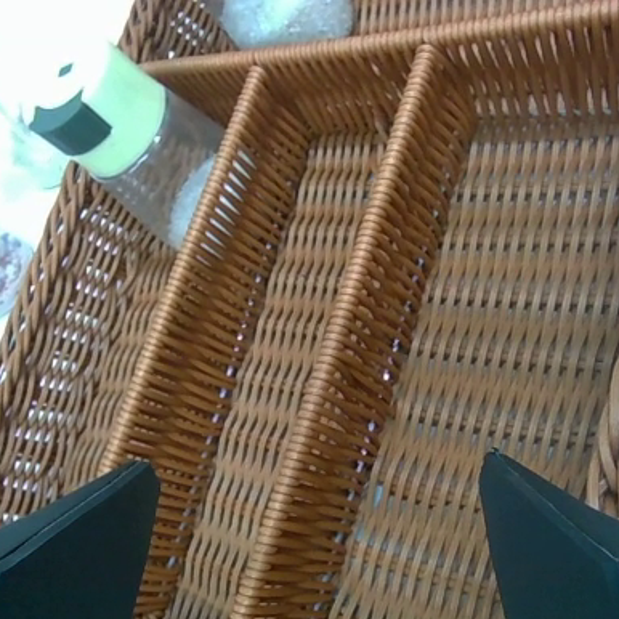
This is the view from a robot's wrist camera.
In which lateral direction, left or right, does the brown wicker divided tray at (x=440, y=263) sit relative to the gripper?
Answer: Right.
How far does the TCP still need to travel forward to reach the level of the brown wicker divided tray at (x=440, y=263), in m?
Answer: 0.126 meters.
